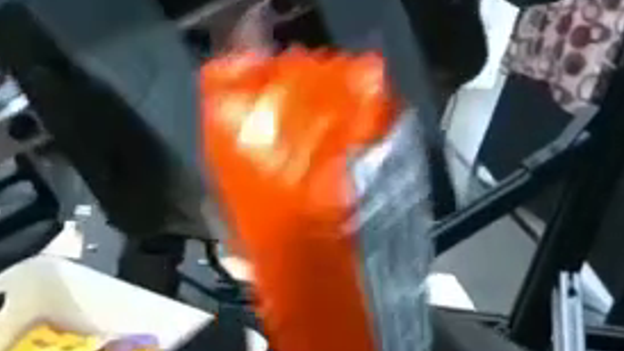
> Which is nearer to us in this shot, pixel [424, 5] or pixel [290, 194]?
A: pixel [424, 5]
B: pixel [290, 194]
B
> Which lies at a shorter distance from the camera: the orange candy packet at pixel [319, 235] or pixel [146, 28]?
A: the orange candy packet at pixel [319, 235]
B: pixel [146, 28]
A
> Note to self: check how much farther pixel [579, 117] is from the camera than pixel [121, 208].
A: 0.85 m
B: 0.48 m
B
> What's the camera's distance to pixel [78, 276]?
A: 1.07 m
B: 0.76 m
C: 0.54 m
C
> Depth to pixel [497, 203], please.
A: 0.64 m
B: 3.01 m
C: 1.39 m
D: 0.29 m
A
